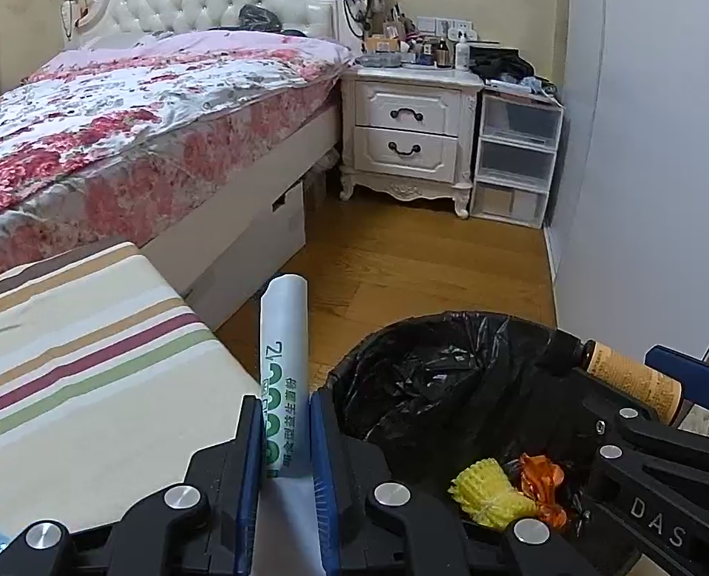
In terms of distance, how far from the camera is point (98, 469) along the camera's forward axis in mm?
180

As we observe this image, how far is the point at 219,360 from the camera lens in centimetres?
24.6

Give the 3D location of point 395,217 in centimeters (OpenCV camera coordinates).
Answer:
(16.7, -27.6, 177.9)

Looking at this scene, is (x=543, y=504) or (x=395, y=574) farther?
(x=543, y=504)

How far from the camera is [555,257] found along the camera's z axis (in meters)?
1.514

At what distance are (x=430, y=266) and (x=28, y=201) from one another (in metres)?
1.233

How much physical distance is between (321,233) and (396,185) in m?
0.390

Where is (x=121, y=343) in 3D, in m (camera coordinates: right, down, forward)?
(-0.142, 0.034, 0.251)

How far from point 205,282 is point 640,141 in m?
1.045

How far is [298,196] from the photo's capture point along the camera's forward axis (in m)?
1.466

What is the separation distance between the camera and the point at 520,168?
1677 mm

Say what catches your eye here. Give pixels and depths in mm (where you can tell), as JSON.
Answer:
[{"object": "grey wardrobe door", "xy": [679, 133]}, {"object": "striped table", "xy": [21, 383], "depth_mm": 217}, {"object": "floral cover", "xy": [102, 147], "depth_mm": 661}, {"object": "black-lined trash bin", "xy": [415, 368], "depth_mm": 378}, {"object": "yellow foam net", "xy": [489, 492]}, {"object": "white nightstand", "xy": [409, 136], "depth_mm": 1670}]

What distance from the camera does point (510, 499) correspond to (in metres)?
0.320

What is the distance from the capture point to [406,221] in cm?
176.8

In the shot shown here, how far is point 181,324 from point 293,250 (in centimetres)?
126.6

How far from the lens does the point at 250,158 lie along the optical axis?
3.655ft

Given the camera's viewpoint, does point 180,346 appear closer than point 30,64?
Yes
